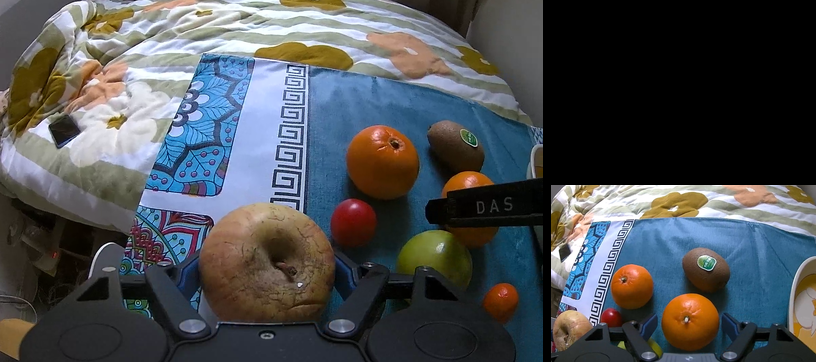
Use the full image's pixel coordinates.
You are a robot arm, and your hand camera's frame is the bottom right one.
From this photo, how wide is the brown kiwi @ (706, 269)?
A) 3.6 centimetres
B) 6.1 centimetres
=> B) 6.1 centimetres
the depth at the floral quilt @ (687, 192)?
A) 114.3 centimetres
B) 55.2 centimetres
=> B) 55.2 centimetres
So how far away from us is the orange @ (690, 321) in this picture?
A) 99.3 centimetres
B) 23.5 centimetres
C) 48.3 centimetres
D) 11.4 centimetres
=> D) 11.4 centimetres
What's the distance to the brown kiwi @ (706, 269) from the camera position?
A) 26.7 centimetres
B) 15.5 centimetres
C) 46.1 centimetres
=> B) 15.5 centimetres
If I drew a straight line from the bed @ (742, 210) to the blue cloth @ (752, 246), how long would it be?
A) 88.4 centimetres
B) 41.1 centimetres
C) 19.1 centimetres
=> B) 41.1 centimetres
I'd like to know the distance between the whole bowl @ (798, 279) and the brown kiwi @ (706, 269).
A) 12.7 centimetres
B) 20.6 centimetres
C) 33.6 centimetres
=> A) 12.7 centimetres
